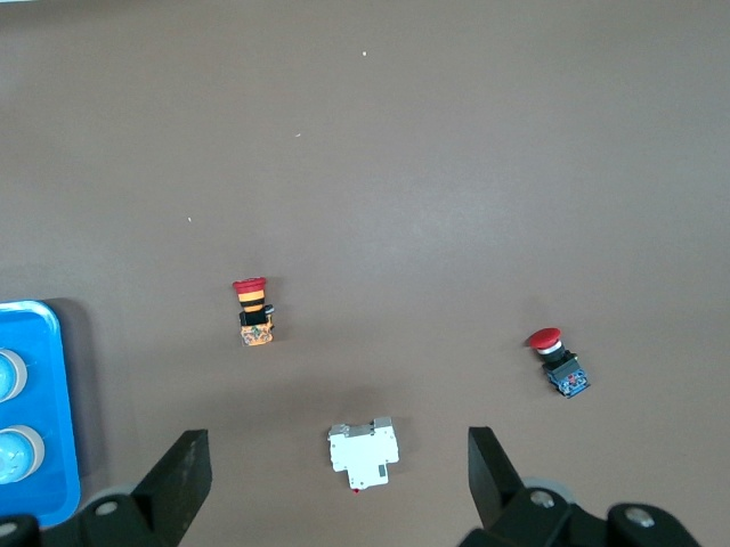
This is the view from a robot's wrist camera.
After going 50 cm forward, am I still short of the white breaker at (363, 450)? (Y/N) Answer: N
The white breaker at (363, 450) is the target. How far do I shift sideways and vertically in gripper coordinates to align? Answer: right by 0.9 cm, then down by 18.1 cm
